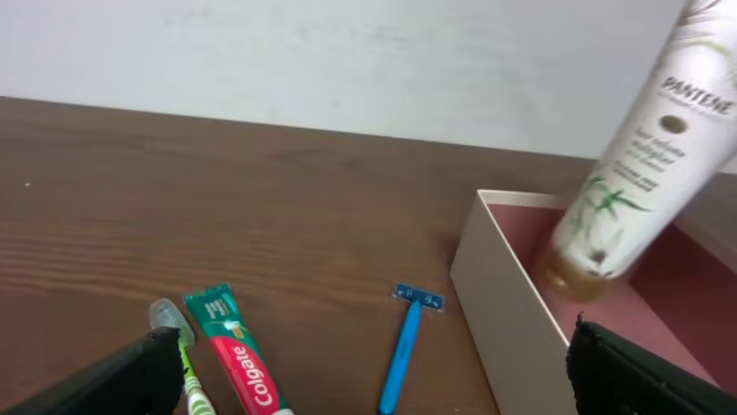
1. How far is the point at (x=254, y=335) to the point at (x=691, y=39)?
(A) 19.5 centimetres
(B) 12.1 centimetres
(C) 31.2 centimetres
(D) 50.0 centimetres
C
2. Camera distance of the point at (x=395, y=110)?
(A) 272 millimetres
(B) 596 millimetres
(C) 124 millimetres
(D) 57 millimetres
B
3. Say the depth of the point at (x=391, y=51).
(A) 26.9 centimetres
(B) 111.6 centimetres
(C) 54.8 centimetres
C
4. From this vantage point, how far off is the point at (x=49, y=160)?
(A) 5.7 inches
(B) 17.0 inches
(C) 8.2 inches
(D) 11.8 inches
B
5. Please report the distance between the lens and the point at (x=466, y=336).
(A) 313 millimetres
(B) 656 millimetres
A
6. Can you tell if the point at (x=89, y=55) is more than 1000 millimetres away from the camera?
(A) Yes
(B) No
B
